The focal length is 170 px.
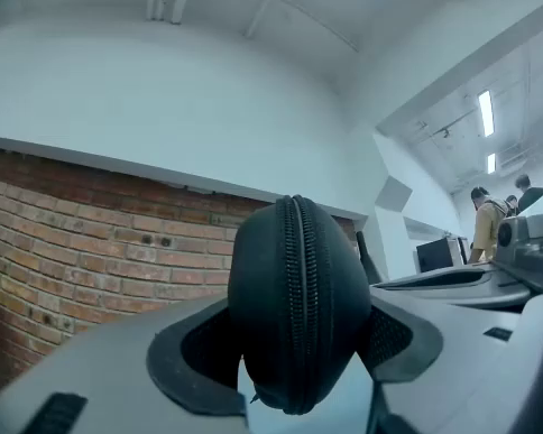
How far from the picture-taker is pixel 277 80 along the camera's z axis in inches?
43.98

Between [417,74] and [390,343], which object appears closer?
[390,343]

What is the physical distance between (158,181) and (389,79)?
1.839 m

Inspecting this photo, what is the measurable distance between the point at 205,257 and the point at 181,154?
0.413 m

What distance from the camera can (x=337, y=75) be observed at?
1540 mm

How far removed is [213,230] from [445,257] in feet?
5.853

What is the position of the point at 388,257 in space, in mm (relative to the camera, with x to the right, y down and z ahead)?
(698, 259, 866)

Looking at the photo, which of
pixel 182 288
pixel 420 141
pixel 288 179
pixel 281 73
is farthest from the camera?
pixel 420 141

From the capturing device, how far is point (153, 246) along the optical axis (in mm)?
595

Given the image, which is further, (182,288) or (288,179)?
(288,179)

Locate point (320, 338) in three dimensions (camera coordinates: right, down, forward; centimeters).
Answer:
(2.0, 5.5, 6.5)

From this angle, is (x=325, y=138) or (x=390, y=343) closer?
(x=390, y=343)

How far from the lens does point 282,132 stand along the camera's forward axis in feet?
2.967

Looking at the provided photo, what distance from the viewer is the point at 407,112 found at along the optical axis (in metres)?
0.966

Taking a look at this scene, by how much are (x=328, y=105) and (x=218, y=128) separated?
1139 mm

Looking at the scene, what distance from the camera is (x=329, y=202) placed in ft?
2.891

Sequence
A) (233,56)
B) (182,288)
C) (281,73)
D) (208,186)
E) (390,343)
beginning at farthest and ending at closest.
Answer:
1. (281,73)
2. (233,56)
3. (208,186)
4. (182,288)
5. (390,343)

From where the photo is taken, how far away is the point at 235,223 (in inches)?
29.91

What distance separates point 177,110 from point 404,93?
1.560 metres

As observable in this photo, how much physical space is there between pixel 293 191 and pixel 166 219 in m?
0.561

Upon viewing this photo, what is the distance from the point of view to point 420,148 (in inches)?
87.55

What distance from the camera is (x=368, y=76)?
1.172 metres

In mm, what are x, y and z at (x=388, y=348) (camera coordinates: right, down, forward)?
(54, 66, 59)
